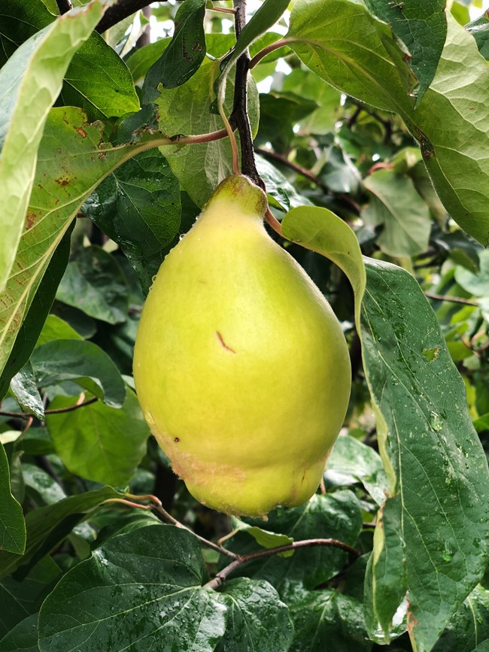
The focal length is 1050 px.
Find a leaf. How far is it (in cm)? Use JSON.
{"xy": [199, 120], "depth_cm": 41.2}
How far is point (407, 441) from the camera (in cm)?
33.6
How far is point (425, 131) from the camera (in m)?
0.38
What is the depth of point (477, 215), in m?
0.39
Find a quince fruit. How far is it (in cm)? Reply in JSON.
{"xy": [239, 362], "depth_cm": 31.7}
